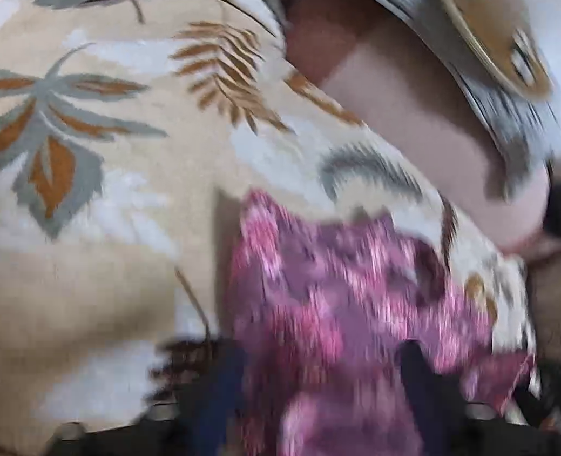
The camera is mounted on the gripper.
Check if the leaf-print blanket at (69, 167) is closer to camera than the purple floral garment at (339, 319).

yes

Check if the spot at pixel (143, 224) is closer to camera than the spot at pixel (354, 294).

yes

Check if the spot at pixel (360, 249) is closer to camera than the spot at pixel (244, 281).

no

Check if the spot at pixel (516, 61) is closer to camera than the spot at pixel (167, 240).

no

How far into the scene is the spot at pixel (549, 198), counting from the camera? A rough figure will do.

64 centimetres

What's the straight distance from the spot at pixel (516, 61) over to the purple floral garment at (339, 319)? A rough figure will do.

39 centimetres

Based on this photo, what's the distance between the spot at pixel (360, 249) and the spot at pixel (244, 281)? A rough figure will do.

13 centimetres

